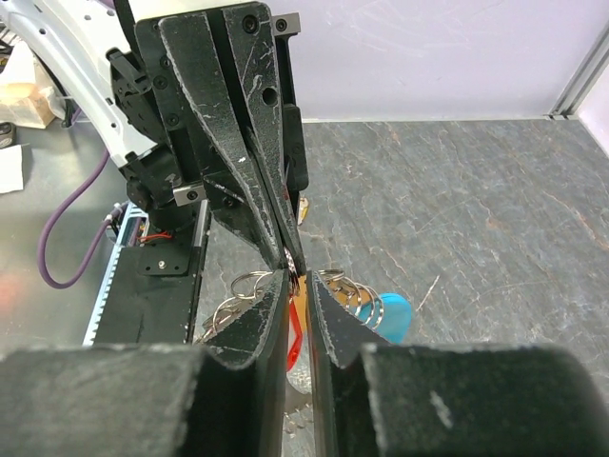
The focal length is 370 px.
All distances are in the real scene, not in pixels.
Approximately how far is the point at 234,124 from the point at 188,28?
44mm

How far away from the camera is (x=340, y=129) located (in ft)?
2.35

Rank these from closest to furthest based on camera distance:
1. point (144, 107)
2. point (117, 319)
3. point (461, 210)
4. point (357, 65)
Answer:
point (144, 107) → point (117, 319) → point (461, 210) → point (357, 65)

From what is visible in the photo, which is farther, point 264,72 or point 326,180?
point 326,180

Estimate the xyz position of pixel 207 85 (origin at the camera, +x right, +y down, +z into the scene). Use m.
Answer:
(-0.042, -0.063, 0.163)

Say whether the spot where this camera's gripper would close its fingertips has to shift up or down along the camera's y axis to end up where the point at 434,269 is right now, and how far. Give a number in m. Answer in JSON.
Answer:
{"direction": "down", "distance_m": 0.037}

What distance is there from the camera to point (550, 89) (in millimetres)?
767

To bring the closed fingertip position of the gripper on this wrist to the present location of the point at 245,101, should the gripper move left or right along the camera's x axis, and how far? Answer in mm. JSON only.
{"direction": "left", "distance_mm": 23}

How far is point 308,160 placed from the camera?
663 mm

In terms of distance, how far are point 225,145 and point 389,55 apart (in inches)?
25.49

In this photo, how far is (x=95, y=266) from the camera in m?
0.53

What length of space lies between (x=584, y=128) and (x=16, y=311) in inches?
39.66

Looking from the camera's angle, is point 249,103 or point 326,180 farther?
point 326,180

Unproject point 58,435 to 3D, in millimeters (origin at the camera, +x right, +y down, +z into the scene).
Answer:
(-20, 16, 29)

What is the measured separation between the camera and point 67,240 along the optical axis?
55.6 centimetres

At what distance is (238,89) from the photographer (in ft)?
0.56

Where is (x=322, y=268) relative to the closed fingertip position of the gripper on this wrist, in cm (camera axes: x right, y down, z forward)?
(2.9, 3.5, 37.8)

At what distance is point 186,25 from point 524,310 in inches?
20.28

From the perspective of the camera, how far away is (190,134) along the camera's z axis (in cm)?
18.7

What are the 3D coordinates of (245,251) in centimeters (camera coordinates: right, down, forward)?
(-8.3, 3.3, 54.5)

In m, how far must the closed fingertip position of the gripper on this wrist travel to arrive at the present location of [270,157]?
0.06

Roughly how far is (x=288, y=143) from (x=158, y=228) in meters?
0.39

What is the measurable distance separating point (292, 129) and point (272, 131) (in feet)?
0.14

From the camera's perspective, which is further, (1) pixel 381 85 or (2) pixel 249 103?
(1) pixel 381 85

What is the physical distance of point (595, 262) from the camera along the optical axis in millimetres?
534

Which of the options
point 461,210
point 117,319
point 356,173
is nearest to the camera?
point 117,319

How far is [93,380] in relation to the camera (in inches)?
1.27
